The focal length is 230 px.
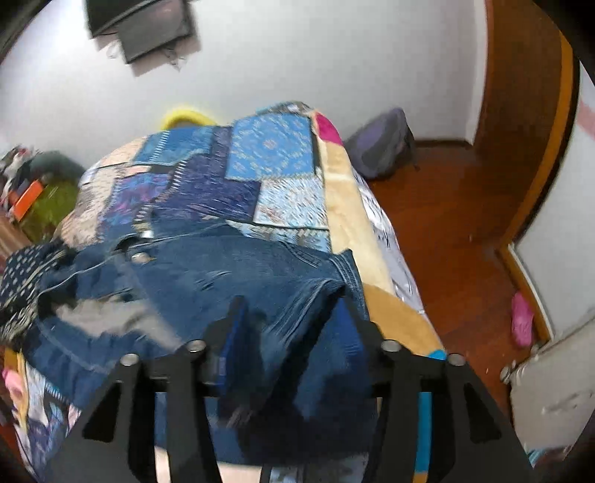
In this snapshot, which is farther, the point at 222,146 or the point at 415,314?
the point at 222,146

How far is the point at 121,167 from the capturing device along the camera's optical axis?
483 millimetres

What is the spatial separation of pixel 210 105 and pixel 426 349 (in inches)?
54.49

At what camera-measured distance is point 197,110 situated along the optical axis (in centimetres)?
105.9

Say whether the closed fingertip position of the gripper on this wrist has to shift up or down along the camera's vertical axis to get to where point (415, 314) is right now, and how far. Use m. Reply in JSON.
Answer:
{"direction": "down", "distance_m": 0.040}

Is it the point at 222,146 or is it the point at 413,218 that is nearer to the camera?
the point at 222,146

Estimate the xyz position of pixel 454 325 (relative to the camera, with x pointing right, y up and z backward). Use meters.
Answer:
(0.607, -0.294, -0.650)

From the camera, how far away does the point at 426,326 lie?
21.1 cm

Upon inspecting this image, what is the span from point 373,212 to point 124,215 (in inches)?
22.02

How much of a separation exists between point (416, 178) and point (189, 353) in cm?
143.3

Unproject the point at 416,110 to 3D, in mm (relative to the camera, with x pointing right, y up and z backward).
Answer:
(874, 939, -1208)

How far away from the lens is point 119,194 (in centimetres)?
45.0

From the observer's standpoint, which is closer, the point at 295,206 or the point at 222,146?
the point at 295,206

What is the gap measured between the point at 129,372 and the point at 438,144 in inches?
79.77

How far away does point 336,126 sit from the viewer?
4.226 feet

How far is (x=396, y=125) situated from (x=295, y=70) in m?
0.619

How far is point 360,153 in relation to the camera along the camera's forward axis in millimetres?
1138

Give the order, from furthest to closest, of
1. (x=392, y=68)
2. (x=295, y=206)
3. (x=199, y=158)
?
(x=392, y=68)
(x=199, y=158)
(x=295, y=206)

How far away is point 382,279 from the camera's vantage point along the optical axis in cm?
32.0

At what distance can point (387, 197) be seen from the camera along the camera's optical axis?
1109 millimetres

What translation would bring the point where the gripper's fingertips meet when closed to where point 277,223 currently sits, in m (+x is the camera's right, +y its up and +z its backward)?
(-0.024, 0.073, -0.253)

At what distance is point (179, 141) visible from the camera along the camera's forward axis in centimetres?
53.3

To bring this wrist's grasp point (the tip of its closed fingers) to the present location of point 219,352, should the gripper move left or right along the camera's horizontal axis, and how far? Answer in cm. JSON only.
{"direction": "left", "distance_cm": 2.6}

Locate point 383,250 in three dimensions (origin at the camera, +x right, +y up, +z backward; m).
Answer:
(0.193, -0.010, -0.449)

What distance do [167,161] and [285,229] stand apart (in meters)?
0.382

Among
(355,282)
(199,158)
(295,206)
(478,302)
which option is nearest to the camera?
(355,282)

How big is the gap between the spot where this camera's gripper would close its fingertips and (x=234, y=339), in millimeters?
51
